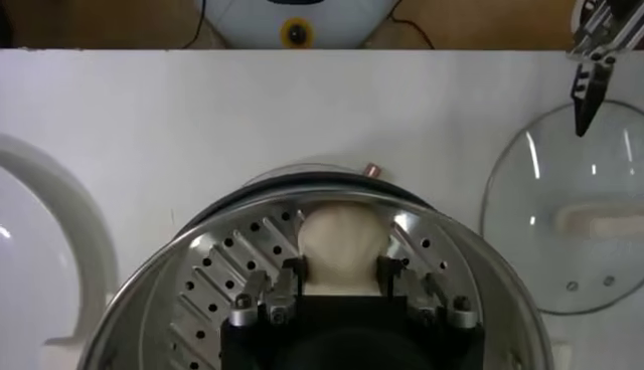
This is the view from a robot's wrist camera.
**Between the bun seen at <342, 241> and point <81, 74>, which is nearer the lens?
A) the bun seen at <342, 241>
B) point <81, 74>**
A)

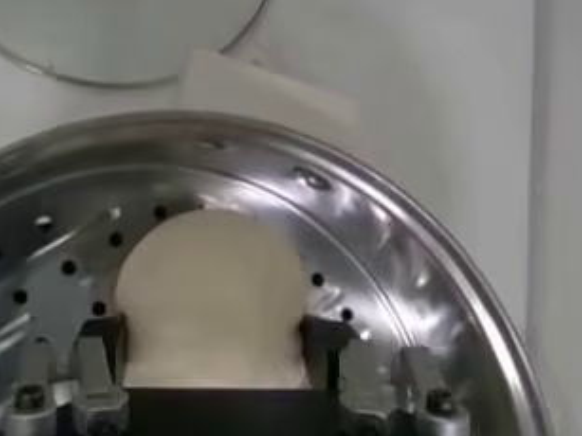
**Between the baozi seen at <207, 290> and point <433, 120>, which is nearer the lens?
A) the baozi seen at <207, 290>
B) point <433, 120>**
A)

